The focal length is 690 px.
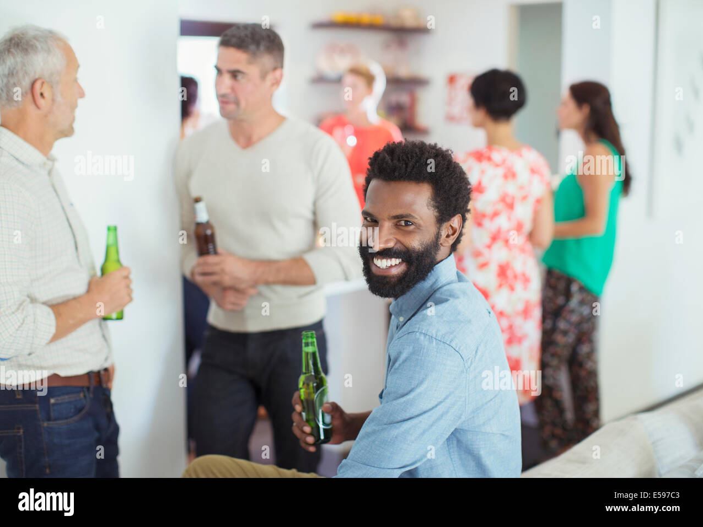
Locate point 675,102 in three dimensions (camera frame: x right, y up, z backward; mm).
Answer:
(1349, 669, -2858)

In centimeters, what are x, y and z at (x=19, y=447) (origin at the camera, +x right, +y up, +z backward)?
(-63, -35, -129)

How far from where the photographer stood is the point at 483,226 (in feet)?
6.73

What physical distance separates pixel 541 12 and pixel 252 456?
12.8 feet

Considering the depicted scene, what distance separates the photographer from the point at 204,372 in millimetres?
1721

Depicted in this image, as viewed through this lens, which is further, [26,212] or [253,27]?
[253,27]

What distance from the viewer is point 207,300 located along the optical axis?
2475 millimetres

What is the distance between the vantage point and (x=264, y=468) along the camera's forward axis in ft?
4.47

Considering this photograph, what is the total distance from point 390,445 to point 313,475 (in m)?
0.46

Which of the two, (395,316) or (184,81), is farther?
(184,81)

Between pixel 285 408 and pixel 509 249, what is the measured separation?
0.88 m

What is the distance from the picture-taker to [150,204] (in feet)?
5.63

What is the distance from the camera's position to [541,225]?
2162 millimetres

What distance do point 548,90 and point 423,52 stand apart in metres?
0.97

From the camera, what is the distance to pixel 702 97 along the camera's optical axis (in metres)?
2.88

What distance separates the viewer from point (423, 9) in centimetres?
485

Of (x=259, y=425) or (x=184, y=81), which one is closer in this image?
(x=184, y=81)

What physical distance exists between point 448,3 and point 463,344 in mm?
4176

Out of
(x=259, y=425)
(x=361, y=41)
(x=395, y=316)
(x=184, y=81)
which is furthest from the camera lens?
(x=361, y=41)

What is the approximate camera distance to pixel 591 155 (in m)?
2.40

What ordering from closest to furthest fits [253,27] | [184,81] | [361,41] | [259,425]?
[253,27] → [184,81] → [259,425] → [361,41]

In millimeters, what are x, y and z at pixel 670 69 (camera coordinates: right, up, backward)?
(1296, 788, -2794)
